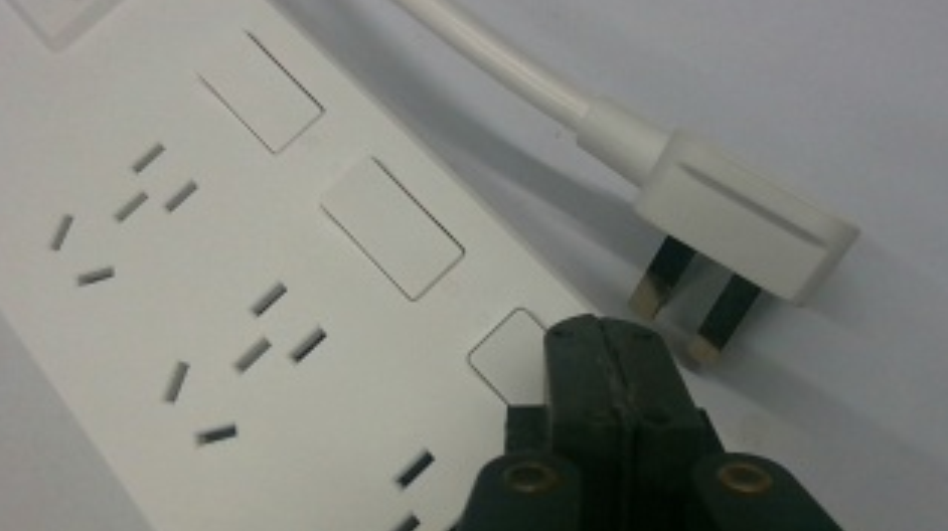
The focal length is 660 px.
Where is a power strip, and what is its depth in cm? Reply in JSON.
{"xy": [279, 309], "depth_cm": 12.1}
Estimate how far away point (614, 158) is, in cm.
12.0
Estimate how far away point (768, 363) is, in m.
0.132
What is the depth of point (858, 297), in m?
0.132
